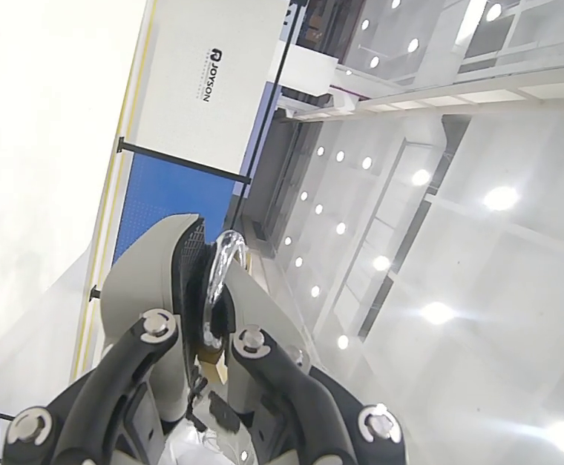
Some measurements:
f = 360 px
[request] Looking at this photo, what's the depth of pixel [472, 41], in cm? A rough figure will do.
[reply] Its depth is about 958 centimeters.
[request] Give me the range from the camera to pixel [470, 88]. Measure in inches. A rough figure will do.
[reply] About 335 inches.
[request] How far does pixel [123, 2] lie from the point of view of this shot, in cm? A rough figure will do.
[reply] The camera is 45 centimeters from pixel [123, 2].
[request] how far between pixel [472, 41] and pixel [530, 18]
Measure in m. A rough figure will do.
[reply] It's about 1.54 meters.
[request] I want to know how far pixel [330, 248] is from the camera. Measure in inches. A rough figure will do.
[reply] Somewhere near 454 inches.
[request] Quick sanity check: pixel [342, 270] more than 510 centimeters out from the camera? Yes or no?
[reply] yes
